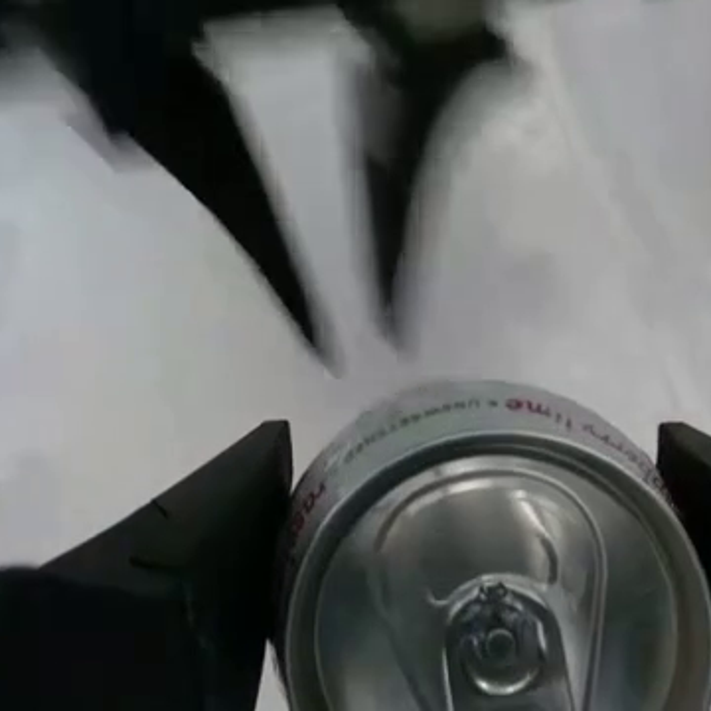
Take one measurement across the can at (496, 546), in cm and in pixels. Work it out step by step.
Real size ≈ 5.1 cm
Edges: (283, 546), (690, 546)
Apparent size = 690 - 283 = 407 px
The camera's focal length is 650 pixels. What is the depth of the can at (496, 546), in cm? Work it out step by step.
Depth = focal length × real size / apparent size = 650 × 5.1 / 407 = 8.1 cm
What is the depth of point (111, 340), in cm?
31.0
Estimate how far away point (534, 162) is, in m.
0.295
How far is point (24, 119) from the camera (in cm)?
34.6
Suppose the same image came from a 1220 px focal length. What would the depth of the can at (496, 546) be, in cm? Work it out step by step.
Depth = focal length × real size / apparent size = 1220 × 5.1 / 407 = 15.3 cm
